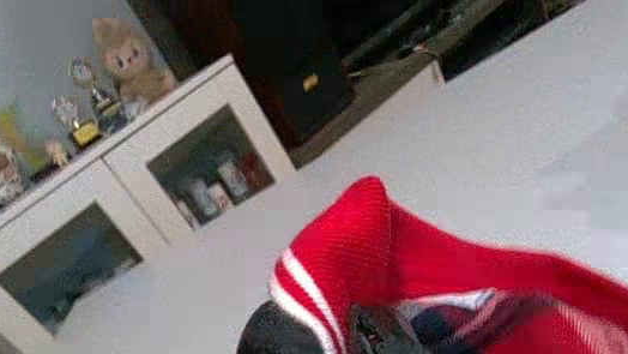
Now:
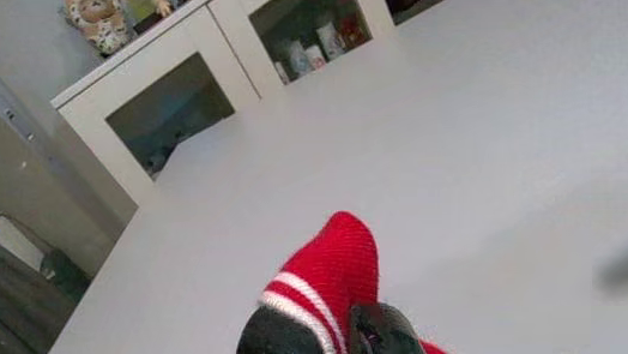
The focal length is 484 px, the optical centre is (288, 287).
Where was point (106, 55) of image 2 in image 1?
[0, 206]
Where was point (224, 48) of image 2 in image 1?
[124, 196]
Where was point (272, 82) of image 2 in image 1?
[178, 226]
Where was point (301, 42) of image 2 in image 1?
[203, 180]
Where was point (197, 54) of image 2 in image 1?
[95, 205]
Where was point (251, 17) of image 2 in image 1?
[148, 165]
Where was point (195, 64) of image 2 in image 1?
[95, 214]
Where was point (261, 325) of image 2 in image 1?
on the gripper
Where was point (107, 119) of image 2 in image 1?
out of view
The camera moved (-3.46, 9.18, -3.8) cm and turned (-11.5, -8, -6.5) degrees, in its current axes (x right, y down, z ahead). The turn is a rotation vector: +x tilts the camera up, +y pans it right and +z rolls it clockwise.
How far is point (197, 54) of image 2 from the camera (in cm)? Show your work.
Match in image 1: (95, 205)
Lens distortion: small
Without the rotation = (95, 205) rotated by (11.5, 8, 6.5) degrees = (177, 88)
Disparity in y = 88 - 54 = 34 px
Pixels from centre = 88 - 287 = -199 px
Depth = (focal length × move down - pixels from centre × move ahead) / disparity = (484 × 9.18 - (-199) × (-3.8)) / 34 = (4443.12 - 756.2) / 34 = 3686.92 / 34 = 108.4 cm
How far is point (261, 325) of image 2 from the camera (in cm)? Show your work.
Match in image 1: it moves with the camera, so can't triangulate
Depth by eye ≈ 7.5 cm
